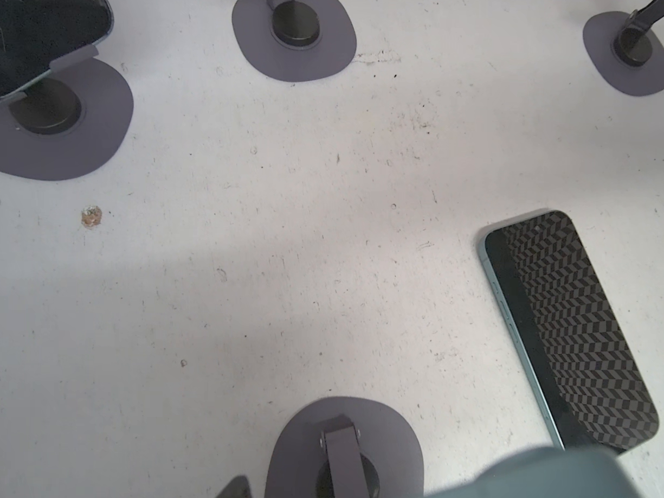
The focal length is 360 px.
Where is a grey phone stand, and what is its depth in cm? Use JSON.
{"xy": [290, 22], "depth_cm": 25.7}
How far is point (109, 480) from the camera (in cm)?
17.4
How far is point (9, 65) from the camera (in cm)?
15.9
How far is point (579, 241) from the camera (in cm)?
24.8
